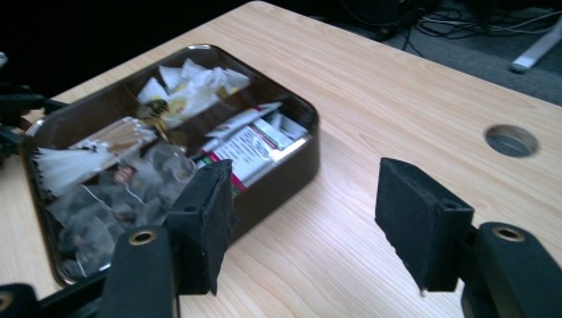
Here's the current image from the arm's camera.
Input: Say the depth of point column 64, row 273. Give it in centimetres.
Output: about 20.9 centimetres
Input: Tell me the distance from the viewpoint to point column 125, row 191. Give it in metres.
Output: about 0.252 metres
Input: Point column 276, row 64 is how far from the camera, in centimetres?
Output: about 45.7 centimetres
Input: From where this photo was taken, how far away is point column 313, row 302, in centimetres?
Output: about 23.1 centimetres
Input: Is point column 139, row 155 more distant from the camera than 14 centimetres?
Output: yes
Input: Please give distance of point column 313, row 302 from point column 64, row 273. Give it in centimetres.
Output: about 18.9 centimetres
